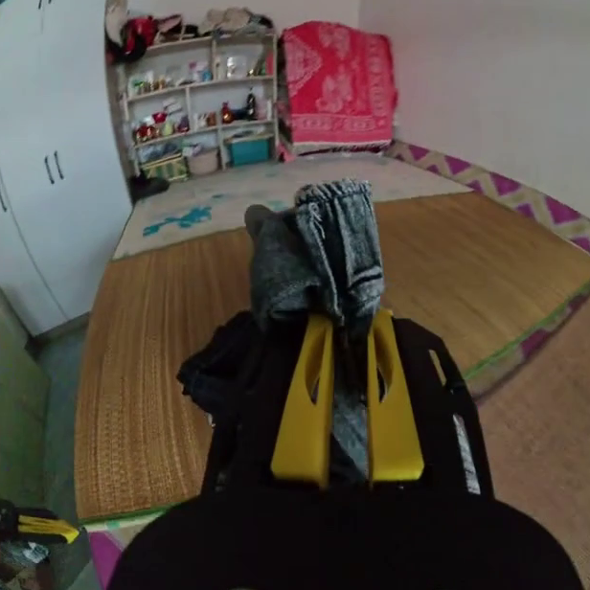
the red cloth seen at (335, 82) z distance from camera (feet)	7.4
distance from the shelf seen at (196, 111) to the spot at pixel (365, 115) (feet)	5.7
